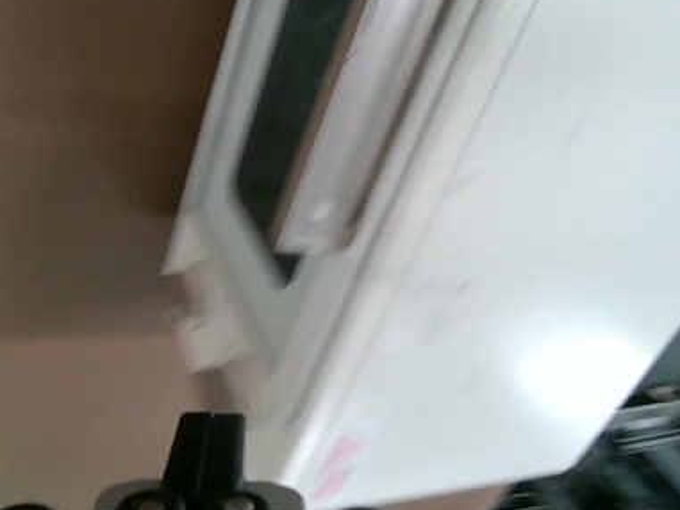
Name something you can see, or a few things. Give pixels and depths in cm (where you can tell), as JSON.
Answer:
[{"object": "door", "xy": [284, 159]}, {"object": "handle", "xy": [391, 43], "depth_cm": 20.4}]

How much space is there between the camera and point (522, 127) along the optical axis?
22.5 centimetres

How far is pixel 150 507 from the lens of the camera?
107mm

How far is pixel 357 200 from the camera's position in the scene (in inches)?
9.25

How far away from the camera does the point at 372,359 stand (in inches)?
10.61

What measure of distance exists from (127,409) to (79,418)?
0.037m

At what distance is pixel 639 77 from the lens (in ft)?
0.771

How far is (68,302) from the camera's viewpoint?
444mm

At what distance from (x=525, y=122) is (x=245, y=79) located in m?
0.177

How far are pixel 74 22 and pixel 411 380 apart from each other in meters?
0.241

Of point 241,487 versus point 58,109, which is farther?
point 58,109

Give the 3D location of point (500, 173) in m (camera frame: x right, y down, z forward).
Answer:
(0.053, -0.027, 0.235)

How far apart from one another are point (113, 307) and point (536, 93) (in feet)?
1.110

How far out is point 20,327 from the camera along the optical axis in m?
0.439

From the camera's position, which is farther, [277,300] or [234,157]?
[234,157]

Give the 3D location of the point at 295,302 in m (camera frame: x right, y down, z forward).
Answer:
(-0.019, 0.019, 0.285)

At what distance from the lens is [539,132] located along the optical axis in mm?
231

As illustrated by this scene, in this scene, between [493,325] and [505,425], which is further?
[505,425]
